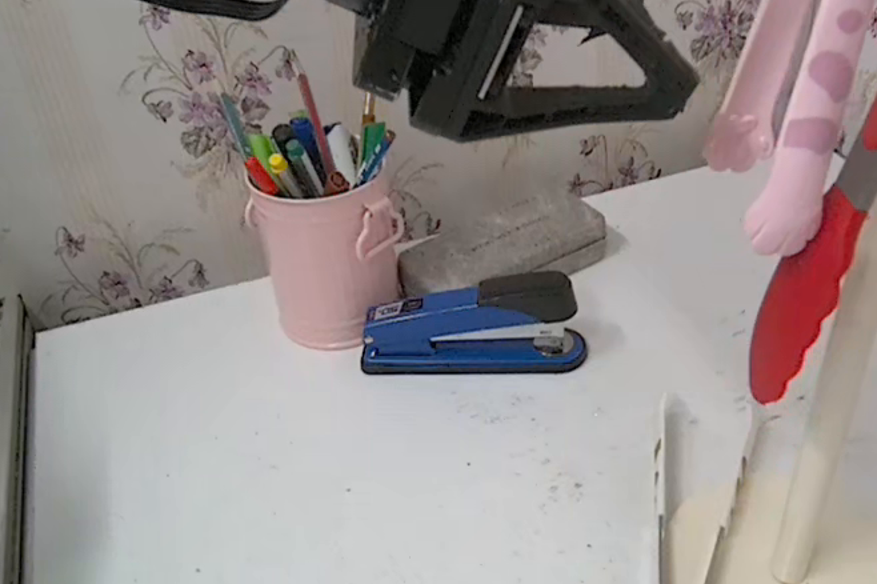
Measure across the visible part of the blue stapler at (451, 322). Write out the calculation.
Real size ≈ 13.5 cm
Edge pixels: (366, 323), (565, 321)
Apparent size = √((565 − 366)² + (323 − 321)²) = 199 px
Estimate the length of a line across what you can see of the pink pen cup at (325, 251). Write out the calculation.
Real size ≈ 10.8 cm
Edge pixels: (322, 197), (331, 349)
Apparent size = √((331 − 322)² + (349 − 197)²) = 152 px
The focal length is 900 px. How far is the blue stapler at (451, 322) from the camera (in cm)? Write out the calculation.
Distance from the camera = focal length × real size ÷ apparent size = 900 × 13.5 ÷ 199 = 61.1 cm
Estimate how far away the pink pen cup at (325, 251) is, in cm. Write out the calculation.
Distance from the camera = focal length × real size ÷ apparent size = 900 × 10.8 ÷ 152 = 63.9 cm
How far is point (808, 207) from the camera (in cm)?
30.3
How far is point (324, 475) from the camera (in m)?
0.56
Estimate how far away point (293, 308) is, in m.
0.63
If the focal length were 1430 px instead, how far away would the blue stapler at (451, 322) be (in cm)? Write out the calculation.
Distance from the camera = focal length × real size ÷ apparent size = 1430 × 13.5 ÷ 199 = 97.0 cm
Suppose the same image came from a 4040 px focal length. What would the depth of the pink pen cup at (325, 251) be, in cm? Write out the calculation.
Distance from the camera = focal length × real size ÷ apparent size = 4040 × 10.8 ÷ 152 = 287.1 cm
